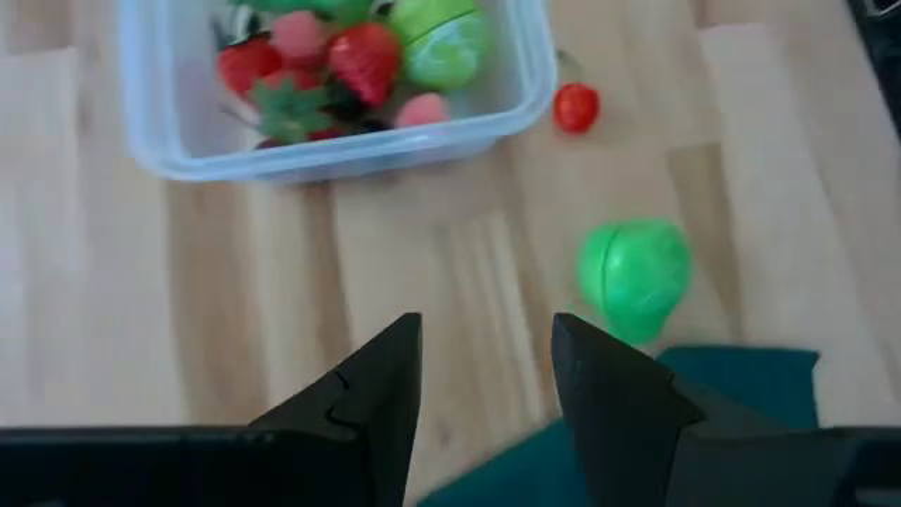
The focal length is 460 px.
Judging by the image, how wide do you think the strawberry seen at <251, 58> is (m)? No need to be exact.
0.03 metres.

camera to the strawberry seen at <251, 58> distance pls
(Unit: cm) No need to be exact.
23 centimetres.

